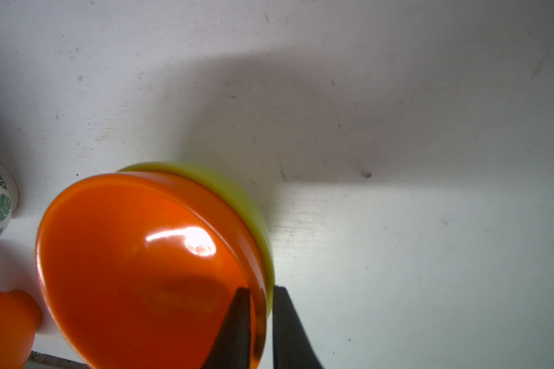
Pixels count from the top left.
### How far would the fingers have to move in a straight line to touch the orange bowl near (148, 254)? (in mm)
74

